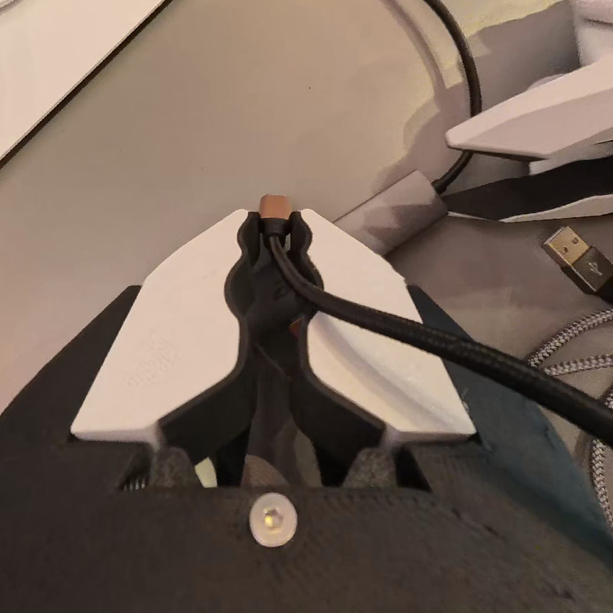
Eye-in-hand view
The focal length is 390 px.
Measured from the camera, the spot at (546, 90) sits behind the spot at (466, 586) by 51 millimeters.
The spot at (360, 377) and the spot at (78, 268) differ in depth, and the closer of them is the spot at (360, 377).
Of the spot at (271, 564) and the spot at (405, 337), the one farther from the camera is the spot at (405, 337).
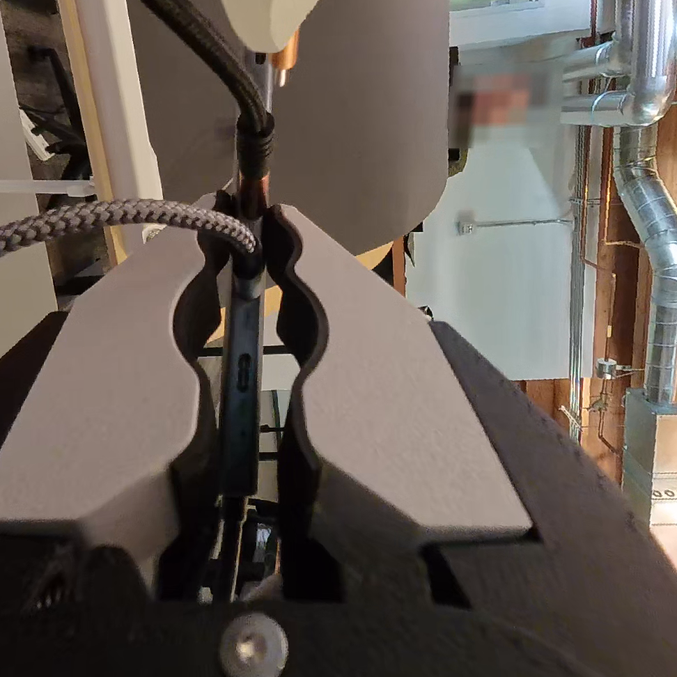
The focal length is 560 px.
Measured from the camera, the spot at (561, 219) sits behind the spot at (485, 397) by 4532 millimeters.
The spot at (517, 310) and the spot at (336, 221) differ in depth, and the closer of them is the spot at (336, 221).
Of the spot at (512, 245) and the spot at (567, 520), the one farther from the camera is the spot at (512, 245).
